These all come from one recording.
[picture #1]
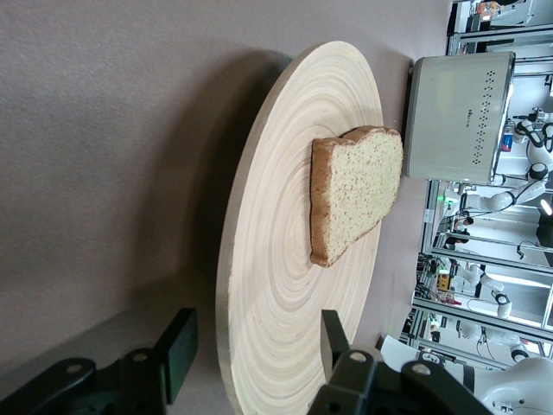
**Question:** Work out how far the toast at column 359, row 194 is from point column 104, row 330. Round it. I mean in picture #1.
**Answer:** 0.24 m

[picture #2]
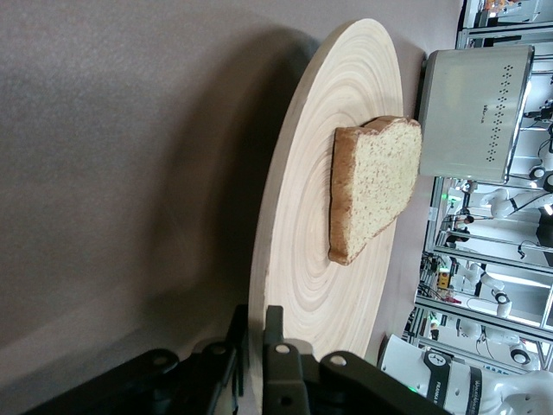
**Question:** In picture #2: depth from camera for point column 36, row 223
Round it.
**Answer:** 0.10 m

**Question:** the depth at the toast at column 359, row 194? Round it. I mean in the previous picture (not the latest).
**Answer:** 0.32 m

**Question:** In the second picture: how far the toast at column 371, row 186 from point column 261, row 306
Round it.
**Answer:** 0.18 m

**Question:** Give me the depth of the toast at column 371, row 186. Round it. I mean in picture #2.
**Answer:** 0.28 m

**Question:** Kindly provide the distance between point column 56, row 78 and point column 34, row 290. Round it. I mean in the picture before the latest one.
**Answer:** 0.08 m

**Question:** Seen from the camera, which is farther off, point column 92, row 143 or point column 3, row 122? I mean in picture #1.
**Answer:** Point column 92, row 143

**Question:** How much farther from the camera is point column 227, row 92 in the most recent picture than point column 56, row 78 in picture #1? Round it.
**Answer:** 0.05 m

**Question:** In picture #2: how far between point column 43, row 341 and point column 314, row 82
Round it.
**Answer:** 0.15 m

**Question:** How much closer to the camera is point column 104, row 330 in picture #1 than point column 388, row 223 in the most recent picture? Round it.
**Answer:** 0.19 m

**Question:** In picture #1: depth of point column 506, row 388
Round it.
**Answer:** 0.72 m

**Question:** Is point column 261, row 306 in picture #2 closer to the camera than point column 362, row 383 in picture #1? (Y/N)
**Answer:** N

